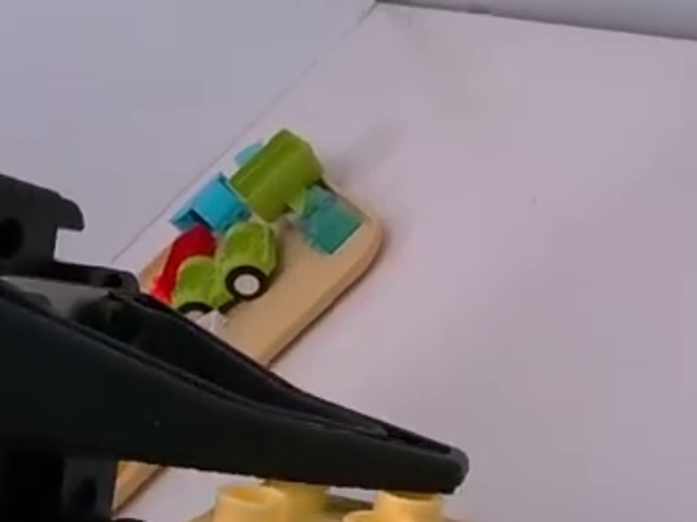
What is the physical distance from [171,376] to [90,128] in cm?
73.7

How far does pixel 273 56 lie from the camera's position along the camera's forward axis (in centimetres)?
83.9

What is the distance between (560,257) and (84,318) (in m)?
0.298

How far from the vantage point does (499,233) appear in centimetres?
43.7

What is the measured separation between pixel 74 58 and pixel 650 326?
625 mm

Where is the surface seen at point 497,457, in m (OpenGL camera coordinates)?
(0.064, -0.084, -0.327)

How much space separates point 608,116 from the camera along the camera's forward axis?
451 mm

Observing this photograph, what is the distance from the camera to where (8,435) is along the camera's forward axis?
99 mm

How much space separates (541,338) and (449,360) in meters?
0.051

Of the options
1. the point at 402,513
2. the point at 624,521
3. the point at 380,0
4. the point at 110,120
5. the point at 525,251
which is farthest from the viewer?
the point at 380,0

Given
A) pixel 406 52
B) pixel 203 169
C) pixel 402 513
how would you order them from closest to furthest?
pixel 402 513 → pixel 406 52 → pixel 203 169

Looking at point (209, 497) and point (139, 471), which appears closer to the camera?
point (209, 497)

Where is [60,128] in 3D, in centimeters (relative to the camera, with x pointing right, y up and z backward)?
(-28.1, 12.9, -77.5)

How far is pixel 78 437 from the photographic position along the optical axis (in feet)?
0.328

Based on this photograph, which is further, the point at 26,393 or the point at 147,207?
the point at 147,207

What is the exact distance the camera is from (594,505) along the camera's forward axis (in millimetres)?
283

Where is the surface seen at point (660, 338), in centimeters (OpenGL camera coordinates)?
(12.9, -3.2, -31.7)

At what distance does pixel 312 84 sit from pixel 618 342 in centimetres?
55.5

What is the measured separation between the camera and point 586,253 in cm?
38.1

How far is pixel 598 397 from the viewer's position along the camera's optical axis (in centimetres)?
31.6

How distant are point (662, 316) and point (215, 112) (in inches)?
23.79

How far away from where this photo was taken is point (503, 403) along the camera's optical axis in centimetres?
34.7

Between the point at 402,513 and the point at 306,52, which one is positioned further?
the point at 306,52
